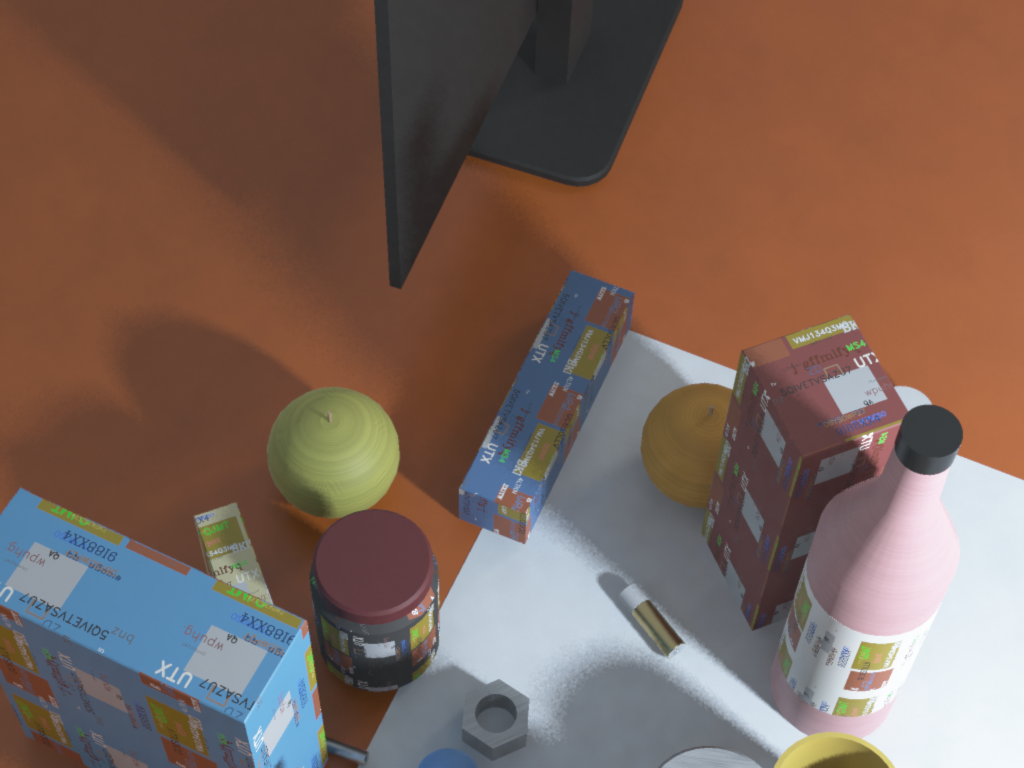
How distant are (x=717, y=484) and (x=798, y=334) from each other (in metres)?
0.144

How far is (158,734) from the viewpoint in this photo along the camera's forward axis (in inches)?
40.86

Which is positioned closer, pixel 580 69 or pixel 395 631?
pixel 395 631

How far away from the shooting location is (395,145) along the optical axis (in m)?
1.139

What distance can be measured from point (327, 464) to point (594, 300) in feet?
0.730

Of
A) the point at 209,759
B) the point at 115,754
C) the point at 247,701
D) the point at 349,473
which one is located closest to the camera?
the point at 247,701

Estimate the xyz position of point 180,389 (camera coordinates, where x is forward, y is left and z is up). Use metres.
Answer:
(1.300, 0.221, -0.004)

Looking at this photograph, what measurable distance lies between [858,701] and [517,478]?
0.825 ft

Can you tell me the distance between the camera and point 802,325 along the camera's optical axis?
133.8 cm

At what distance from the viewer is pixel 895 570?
1.004 m

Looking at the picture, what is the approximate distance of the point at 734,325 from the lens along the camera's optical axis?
133.7cm

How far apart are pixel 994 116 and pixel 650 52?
10.17 inches

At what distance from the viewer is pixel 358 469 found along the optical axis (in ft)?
3.925

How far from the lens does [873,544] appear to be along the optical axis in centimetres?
100.1

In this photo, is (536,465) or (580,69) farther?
(580,69)

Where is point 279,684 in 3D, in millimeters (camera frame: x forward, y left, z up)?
(986, 117, -152)

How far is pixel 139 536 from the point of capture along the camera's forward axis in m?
1.240
